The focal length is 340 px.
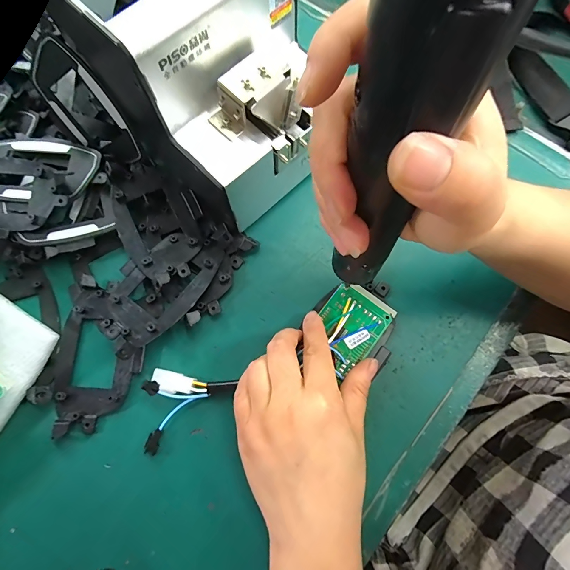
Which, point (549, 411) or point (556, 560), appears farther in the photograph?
point (549, 411)

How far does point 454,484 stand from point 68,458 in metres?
0.358

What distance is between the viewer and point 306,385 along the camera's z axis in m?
0.209

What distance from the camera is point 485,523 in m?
0.268

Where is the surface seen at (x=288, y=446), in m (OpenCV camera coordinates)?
(0.002, 0.095, 0.198)

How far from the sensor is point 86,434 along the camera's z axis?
25.6 cm

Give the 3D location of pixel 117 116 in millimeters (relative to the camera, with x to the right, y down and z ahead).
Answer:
(-140, -140, 280)

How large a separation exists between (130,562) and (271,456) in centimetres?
13.7

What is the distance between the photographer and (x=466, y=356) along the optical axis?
271mm

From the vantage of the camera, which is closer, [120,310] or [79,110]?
[120,310]

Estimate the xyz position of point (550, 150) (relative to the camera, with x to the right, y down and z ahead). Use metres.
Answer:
(0.255, -0.129, 0.322)

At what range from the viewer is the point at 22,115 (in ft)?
1.074

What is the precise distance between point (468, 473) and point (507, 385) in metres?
0.100

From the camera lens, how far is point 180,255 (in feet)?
0.938

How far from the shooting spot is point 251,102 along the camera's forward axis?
0.218 meters

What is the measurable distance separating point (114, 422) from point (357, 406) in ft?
0.606

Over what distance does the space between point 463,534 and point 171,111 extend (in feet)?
1.310

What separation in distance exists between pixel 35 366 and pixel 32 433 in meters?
0.052

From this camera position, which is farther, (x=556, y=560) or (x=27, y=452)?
(x=27, y=452)

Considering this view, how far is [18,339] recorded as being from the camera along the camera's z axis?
0.257 m

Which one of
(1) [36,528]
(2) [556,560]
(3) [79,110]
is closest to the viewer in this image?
(2) [556,560]

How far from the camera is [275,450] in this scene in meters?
0.202

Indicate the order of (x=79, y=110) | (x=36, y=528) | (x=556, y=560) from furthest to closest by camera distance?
(x=79, y=110) > (x=36, y=528) > (x=556, y=560)
